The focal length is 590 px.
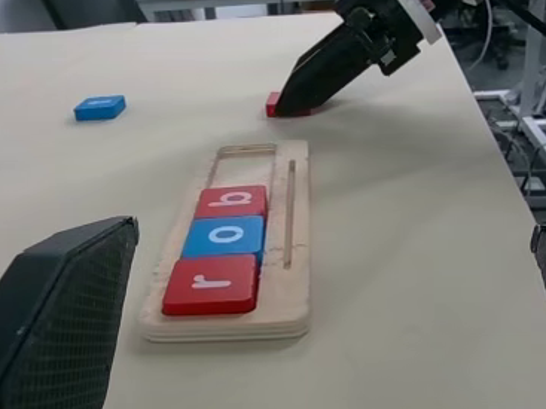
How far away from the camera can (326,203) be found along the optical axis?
0.907ft

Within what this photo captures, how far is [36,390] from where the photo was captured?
2.53 inches

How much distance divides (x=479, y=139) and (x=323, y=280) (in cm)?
15.3

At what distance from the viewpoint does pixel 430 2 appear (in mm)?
340

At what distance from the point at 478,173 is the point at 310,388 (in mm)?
166

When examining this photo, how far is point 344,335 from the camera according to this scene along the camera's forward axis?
0.629ft

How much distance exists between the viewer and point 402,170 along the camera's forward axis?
0.986ft

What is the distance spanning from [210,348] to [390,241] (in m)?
0.090

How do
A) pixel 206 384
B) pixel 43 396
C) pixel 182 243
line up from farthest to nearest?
1. pixel 182 243
2. pixel 206 384
3. pixel 43 396

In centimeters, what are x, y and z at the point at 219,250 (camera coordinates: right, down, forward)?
(-2.0, 1.8, 22.4)

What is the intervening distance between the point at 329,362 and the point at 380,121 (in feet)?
0.693

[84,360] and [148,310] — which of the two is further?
[148,310]

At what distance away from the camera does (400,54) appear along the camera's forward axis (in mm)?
362

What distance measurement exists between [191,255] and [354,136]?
15.6cm

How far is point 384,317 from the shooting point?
0.197m

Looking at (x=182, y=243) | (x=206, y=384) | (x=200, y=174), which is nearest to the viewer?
(x=206, y=384)

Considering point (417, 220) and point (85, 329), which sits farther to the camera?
point (417, 220)

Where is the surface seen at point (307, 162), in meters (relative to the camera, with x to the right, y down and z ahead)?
(0.018, -0.022, 0.305)

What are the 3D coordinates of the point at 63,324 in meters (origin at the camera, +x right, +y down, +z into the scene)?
(-0.025, 0.014, 0.070)

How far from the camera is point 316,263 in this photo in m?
0.231

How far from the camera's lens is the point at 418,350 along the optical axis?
0.181 meters

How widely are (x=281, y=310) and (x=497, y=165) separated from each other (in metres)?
0.159
